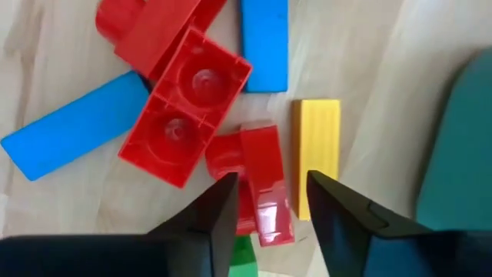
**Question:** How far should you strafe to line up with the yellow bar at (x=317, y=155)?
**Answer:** right 3.2 centimeters

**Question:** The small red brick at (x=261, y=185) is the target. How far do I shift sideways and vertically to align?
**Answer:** left 0.3 centimeters and down 0.9 centimeters

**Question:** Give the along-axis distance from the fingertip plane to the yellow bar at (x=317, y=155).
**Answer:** 4.2 centimeters

